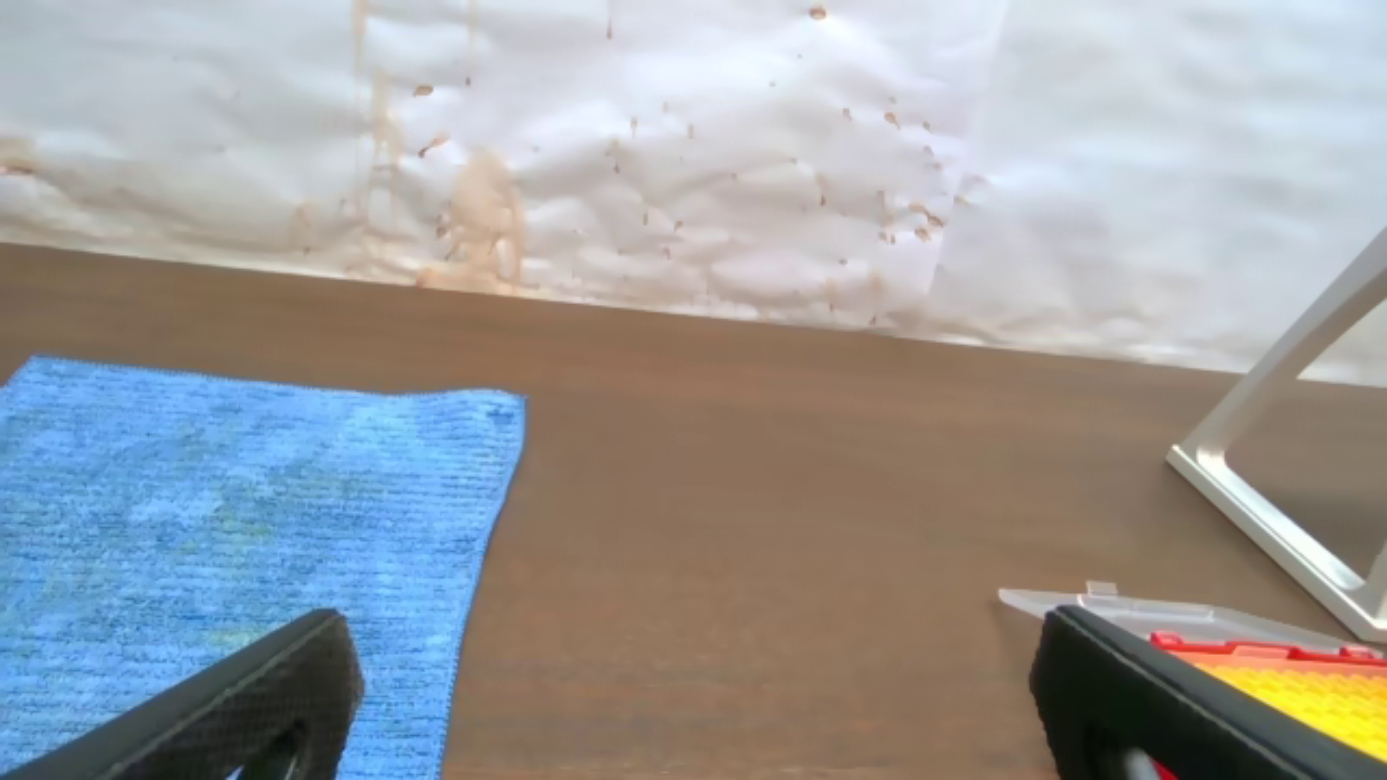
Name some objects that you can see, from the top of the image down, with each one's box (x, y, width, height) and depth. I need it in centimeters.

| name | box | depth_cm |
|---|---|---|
| white metal stand | [1168, 230, 219, 411] | 48.9 |
| blue cloth | [0, 358, 524, 422] | 32.3 |
| red and yellow plastic box | [1151, 633, 236, 127] | 24.7 |

